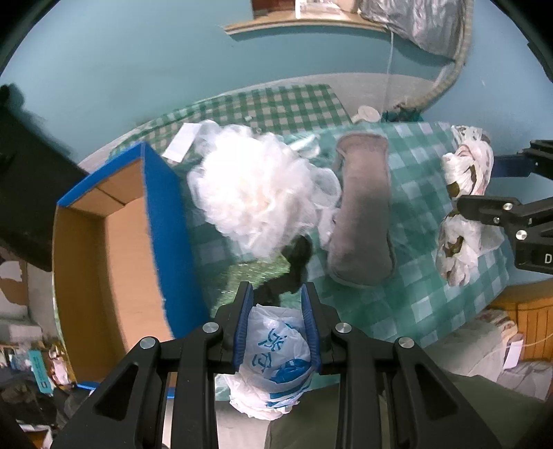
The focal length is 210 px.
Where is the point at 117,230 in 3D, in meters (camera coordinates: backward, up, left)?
(-0.309, 0.003, 0.287)

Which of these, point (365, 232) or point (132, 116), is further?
point (132, 116)

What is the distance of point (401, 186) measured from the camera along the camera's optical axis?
0.294m

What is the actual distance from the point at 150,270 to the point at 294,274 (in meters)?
0.218

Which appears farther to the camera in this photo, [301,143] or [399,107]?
[399,107]

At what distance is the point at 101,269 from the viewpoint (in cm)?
29.1

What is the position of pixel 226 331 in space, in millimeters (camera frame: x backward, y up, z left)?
(-77, -39, 19)

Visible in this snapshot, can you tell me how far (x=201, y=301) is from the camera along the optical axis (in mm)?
258

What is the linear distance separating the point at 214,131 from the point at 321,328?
9.60 inches

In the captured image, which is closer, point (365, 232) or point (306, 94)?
point (365, 232)

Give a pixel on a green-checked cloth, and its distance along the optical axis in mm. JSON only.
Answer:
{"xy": [431, 296], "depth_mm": 245}

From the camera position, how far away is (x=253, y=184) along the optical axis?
0.648 feet

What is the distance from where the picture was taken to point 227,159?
0.204 meters

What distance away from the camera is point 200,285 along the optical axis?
0.276 m

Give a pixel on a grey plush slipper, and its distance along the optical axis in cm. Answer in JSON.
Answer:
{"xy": [362, 214], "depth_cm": 22.2}

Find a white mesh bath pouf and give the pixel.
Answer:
[256,193]

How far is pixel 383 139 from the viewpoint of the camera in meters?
0.246

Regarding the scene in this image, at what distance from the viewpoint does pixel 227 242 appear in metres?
0.291

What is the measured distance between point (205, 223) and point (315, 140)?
0.633ft

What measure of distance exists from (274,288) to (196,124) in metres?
0.805
